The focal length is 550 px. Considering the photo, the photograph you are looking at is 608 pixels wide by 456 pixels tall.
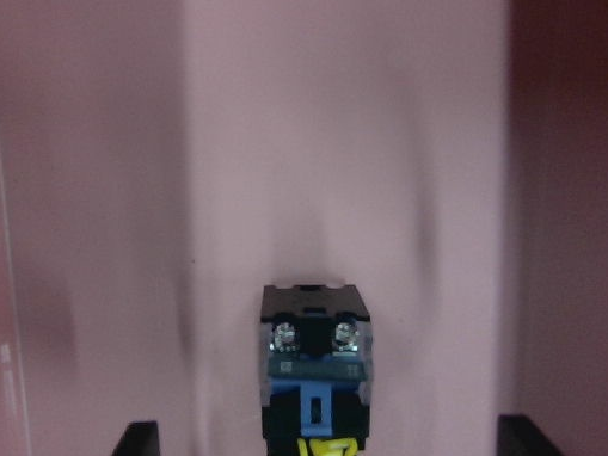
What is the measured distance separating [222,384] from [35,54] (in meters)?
0.119

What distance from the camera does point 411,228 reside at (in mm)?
180

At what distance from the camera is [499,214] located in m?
0.181

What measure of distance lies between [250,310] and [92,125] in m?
0.076

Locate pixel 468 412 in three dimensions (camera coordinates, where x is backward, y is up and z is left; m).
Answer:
(-0.190, -0.063, -0.056)

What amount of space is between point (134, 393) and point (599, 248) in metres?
0.160

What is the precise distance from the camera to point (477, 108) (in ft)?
0.576

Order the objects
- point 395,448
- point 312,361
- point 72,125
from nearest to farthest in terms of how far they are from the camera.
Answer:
point 312,361 → point 72,125 → point 395,448

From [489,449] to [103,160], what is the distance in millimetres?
161

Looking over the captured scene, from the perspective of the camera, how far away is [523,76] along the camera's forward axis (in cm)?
17.5

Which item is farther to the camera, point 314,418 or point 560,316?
point 560,316

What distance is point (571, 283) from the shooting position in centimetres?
18.6

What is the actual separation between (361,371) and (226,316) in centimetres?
5.3

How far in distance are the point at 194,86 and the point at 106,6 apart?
0.034 metres

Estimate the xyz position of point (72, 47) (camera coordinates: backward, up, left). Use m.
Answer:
(-0.164, 0.054, 0.070)

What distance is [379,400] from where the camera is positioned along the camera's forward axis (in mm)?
188

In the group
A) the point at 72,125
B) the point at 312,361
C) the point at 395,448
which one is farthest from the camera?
the point at 395,448

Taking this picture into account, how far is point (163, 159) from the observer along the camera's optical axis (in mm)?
171

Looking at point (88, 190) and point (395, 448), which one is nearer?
point (88, 190)

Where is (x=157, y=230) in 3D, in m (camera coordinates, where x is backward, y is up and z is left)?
(-0.174, -0.001, 0.047)

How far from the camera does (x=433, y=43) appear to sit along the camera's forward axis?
17.2cm

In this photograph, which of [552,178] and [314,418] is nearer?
[314,418]

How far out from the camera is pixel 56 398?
179 mm
